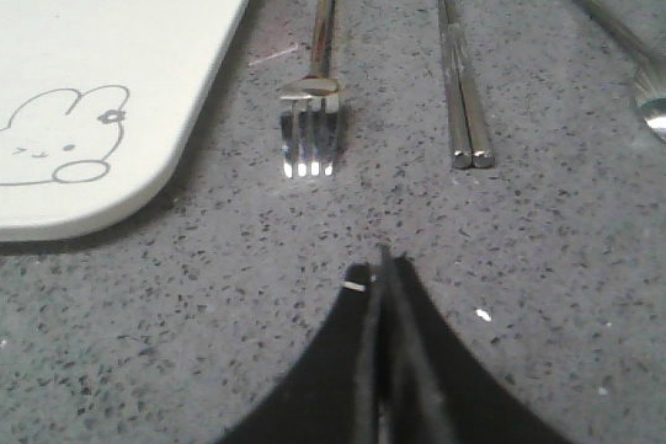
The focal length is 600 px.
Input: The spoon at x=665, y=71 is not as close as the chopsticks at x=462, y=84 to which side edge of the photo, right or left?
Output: left
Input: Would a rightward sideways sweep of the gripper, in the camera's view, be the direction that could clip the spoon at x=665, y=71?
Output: yes
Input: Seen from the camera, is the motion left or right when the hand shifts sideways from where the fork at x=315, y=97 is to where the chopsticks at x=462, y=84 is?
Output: right
